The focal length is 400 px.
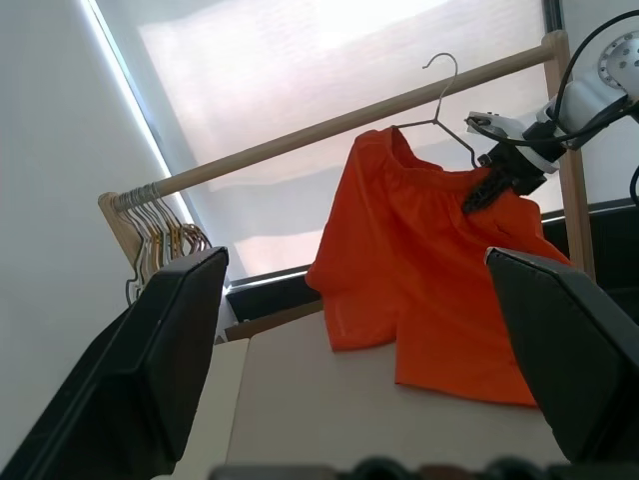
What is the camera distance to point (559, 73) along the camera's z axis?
53.3 centimetres

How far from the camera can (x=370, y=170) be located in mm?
566

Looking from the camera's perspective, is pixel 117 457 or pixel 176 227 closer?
pixel 117 457

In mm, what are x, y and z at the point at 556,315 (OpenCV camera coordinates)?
(47, 15, 76)

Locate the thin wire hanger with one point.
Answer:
[438, 123]

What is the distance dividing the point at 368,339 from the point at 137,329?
532 millimetres

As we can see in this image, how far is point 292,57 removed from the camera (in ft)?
4.57

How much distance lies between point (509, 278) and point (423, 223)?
0.47 m

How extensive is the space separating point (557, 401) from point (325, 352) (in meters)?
0.55

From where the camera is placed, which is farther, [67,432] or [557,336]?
[557,336]

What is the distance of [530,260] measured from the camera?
90 millimetres

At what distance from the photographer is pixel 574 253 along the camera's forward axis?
65.7 cm

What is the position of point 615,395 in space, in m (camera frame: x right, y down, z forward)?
(0.048, 0.025, 0.062)

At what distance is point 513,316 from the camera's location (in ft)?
0.31

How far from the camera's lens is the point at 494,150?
485 mm

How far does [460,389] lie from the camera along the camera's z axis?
0.45m

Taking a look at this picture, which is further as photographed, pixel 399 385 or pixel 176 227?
pixel 176 227

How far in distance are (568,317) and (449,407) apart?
0.41m
